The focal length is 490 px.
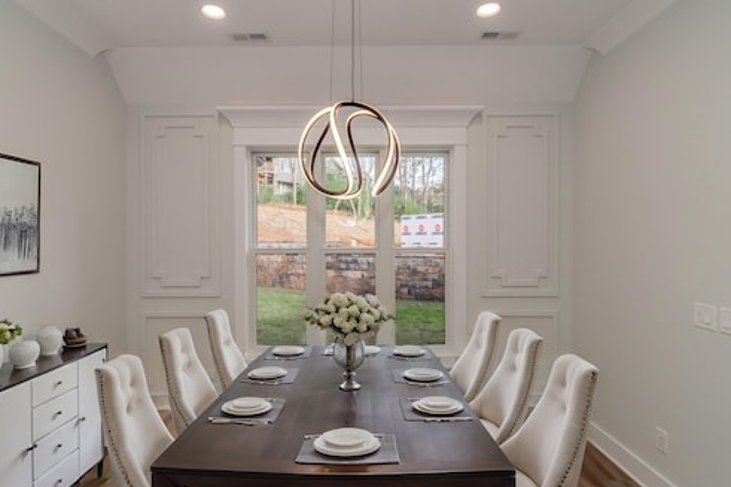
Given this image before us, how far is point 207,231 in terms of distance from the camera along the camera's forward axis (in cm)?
410

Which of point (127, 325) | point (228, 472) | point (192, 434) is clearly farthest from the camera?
point (127, 325)

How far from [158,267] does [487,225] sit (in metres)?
2.78

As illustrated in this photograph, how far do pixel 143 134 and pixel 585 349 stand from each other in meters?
3.99

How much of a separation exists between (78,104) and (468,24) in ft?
9.09

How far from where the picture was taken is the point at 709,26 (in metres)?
2.51

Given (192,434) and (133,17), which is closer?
(192,434)

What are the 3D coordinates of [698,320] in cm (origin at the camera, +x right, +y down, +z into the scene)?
(173, 40, 257)

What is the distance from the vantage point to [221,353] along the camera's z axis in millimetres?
2805

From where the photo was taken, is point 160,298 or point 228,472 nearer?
point 228,472

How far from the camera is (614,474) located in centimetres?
312

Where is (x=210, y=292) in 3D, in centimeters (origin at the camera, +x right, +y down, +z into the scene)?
(-130, 41, 410)

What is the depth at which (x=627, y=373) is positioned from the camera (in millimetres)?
3234

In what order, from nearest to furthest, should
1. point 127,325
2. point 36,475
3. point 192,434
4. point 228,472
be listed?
1. point 228,472
2. point 192,434
3. point 36,475
4. point 127,325

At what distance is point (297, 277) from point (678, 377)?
2887 mm

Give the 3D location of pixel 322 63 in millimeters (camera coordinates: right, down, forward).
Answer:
(-341, -1419, 3868)

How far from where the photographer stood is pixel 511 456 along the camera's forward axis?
2.02 m

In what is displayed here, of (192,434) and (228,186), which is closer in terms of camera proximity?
(192,434)

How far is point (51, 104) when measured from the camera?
3124 millimetres

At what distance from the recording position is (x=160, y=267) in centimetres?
408

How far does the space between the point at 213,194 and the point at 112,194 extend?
77 cm

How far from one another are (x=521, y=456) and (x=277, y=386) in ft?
3.71

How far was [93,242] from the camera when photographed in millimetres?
3580
